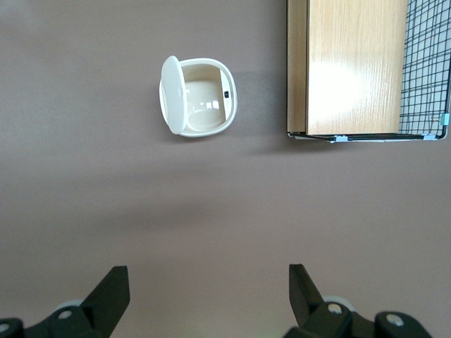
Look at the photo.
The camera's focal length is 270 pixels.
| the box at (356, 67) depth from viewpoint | 17.1 inches |
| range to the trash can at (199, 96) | 23.2 inches |
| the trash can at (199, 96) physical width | 5.3 inches |
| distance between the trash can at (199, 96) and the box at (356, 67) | 12.2 inches |
